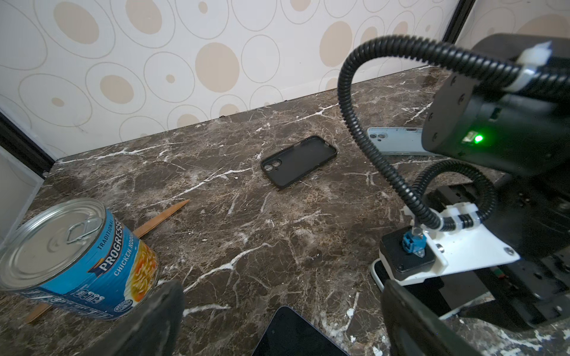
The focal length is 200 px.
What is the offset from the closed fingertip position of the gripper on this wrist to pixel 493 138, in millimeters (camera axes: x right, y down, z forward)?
(122, -72, 20)

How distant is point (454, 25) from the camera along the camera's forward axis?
0.647 m

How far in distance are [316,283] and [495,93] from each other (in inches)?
9.08

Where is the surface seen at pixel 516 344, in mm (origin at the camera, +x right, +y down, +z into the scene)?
(238, 159, 202)

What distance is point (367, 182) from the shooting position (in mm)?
353

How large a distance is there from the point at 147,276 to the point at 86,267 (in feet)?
0.248

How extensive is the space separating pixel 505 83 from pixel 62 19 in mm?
596

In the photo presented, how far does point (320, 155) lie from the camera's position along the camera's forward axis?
402mm

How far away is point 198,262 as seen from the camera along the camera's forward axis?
0.276 metres

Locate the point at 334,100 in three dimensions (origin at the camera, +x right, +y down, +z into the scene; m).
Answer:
(0.144, -0.201, 0.552)

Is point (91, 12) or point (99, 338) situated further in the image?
point (91, 12)

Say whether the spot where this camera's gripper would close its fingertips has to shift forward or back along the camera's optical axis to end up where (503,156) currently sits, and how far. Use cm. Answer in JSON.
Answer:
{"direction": "forward", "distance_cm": 2.4}

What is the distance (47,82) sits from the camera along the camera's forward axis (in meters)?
0.391

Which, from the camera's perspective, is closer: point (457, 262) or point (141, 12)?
point (457, 262)

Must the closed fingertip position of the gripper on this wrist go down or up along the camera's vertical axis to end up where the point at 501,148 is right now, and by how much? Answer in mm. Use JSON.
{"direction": "up", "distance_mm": 67}

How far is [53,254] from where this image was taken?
177mm

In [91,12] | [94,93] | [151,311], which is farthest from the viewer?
[94,93]

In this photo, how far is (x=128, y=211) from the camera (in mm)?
340

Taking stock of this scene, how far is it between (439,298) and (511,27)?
756 millimetres

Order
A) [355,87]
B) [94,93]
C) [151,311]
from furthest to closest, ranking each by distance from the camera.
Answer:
[355,87] > [94,93] > [151,311]

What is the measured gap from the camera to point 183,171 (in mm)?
395

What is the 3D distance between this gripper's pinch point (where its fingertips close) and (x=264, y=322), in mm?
170

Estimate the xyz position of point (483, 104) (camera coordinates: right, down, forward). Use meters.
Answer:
(0.110, -0.038, 0.109)

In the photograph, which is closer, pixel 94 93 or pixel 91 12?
pixel 91 12

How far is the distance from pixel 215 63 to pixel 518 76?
1.702ft

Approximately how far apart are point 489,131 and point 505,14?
30.54 inches

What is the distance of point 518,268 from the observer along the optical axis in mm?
150
